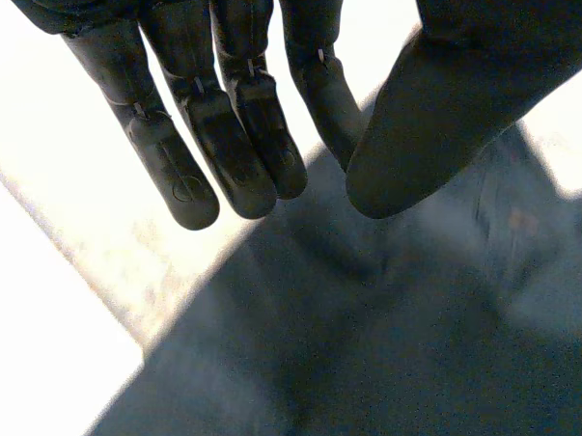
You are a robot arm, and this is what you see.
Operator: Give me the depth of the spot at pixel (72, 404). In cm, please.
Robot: Approximately 44.0 cm.
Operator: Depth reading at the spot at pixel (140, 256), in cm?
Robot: Approximately 50.3 cm.
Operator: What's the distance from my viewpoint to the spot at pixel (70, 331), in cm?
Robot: Approximately 45.3 cm.
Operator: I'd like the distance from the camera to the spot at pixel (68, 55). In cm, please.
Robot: Approximately 51.3 cm.
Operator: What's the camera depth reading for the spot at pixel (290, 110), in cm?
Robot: Approximately 50.7 cm.
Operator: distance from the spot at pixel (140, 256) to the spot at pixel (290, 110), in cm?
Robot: Approximately 27.7 cm.
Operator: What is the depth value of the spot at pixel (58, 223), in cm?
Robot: Approximately 50.5 cm.
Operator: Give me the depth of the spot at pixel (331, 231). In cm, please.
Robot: Approximately 50.3 cm.
